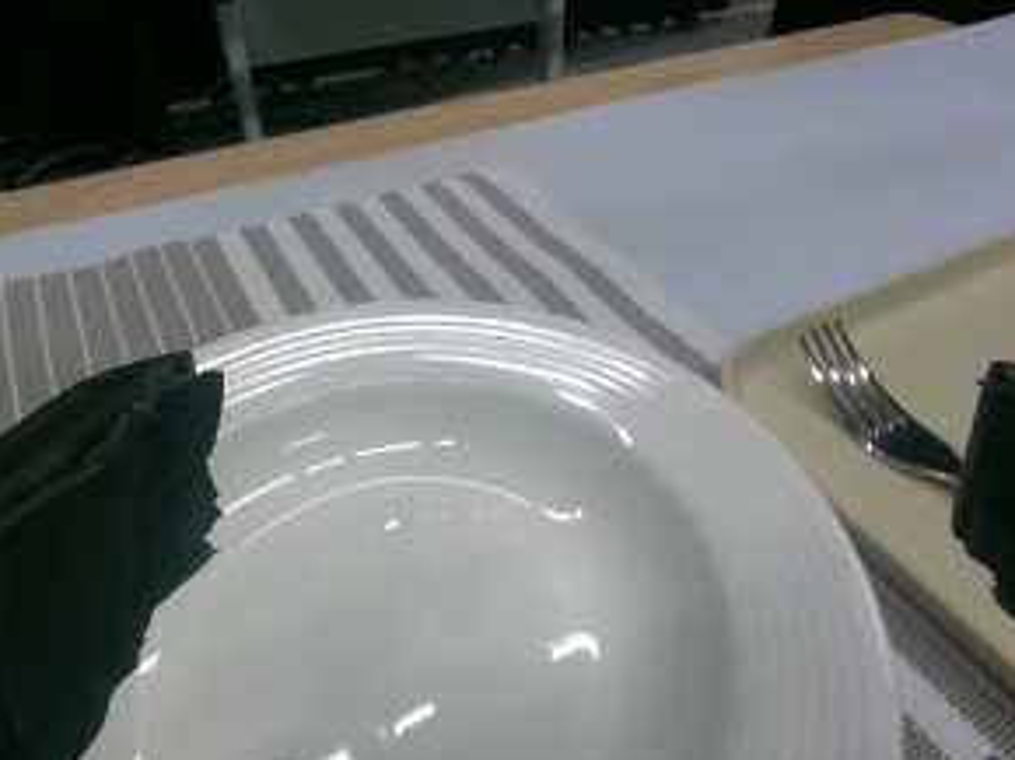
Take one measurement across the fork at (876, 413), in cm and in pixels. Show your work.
Physical size ≈ 6.9 cm
Edge pixels: (803, 330), (937, 483)
Size in the image = √((937 − 803)² + (483 − 330)²) = 203 px
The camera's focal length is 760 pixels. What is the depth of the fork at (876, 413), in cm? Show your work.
Distance = focal length × physical size / size in the image = 760 × 6.9 / 203 = 25.8 cm
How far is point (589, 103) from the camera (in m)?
0.513
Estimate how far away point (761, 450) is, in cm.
19.9
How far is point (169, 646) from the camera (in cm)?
18.6
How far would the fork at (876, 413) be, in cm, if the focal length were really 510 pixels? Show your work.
Distance = focal length × physical size / size in the image = 510 × 6.9 / 203 = 17.3 cm
